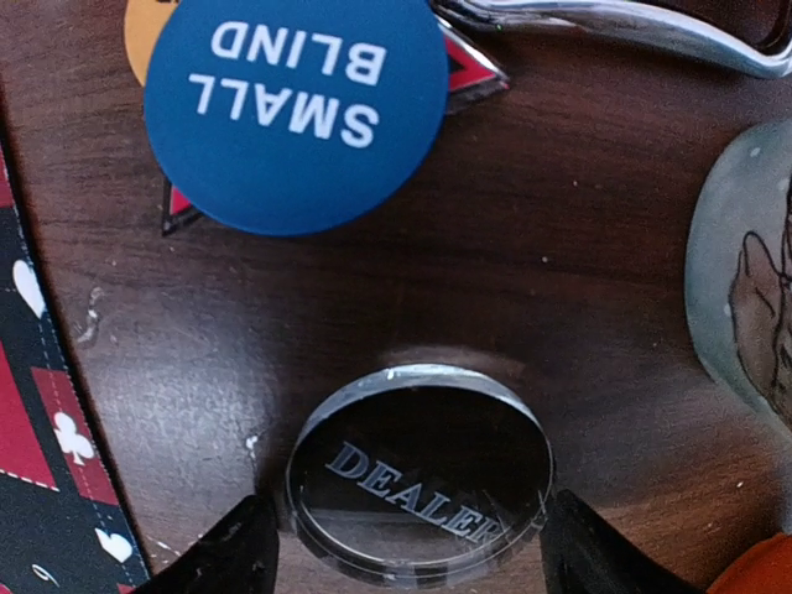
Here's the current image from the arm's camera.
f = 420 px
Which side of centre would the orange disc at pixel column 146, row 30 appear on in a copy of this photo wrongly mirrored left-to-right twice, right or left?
left
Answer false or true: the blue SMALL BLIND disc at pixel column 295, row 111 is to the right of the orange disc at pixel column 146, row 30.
true
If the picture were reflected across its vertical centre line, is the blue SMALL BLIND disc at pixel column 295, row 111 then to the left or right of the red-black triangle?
right
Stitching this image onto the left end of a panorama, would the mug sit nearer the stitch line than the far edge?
yes
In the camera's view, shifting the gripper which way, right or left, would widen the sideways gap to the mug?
left
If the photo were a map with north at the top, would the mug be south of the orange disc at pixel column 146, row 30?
yes
